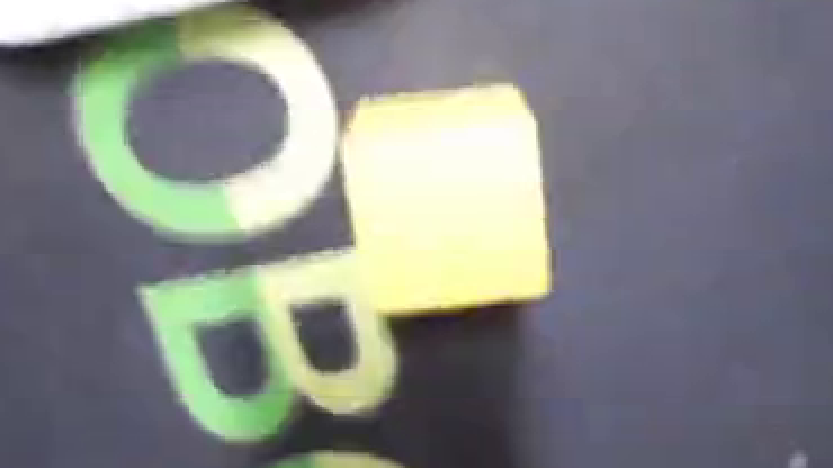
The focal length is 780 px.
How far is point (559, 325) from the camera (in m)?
0.121
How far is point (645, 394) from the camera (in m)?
0.126
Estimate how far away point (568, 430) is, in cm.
12.9
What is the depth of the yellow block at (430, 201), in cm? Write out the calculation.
True span ≈ 2.3 cm
Opposite edges: (349, 210), (544, 189)
Span in pixels = √((544 − 349)² + (210 − 189)²) = 196 px
Distance = focal length × true span ÷ span in pixels = 780 × 2.3 ÷ 196 = 9.2 cm
